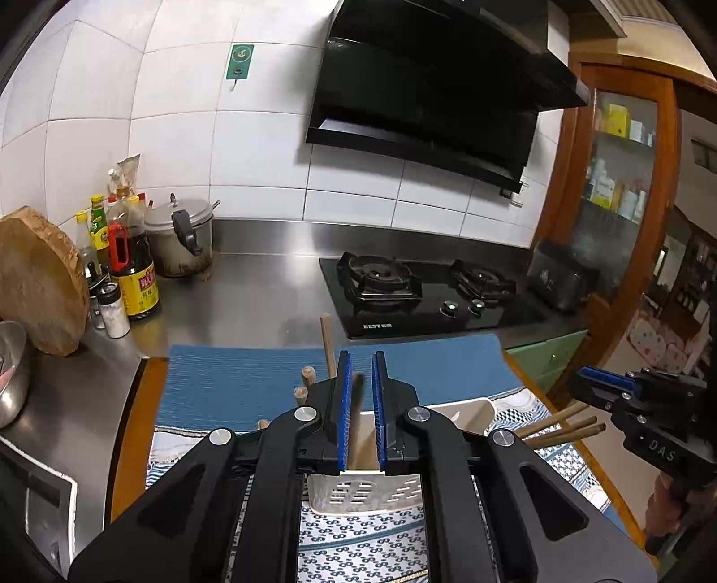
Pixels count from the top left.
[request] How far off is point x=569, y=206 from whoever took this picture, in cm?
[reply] 105.4 cm
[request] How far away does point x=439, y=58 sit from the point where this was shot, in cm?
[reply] 63.8 cm
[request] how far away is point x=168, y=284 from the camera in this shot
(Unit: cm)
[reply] 62.0 cm
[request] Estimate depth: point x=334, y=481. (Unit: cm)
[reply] 19.0 cm
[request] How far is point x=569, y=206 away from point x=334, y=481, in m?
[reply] 1.494 m
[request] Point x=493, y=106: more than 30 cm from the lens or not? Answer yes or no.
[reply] Yes
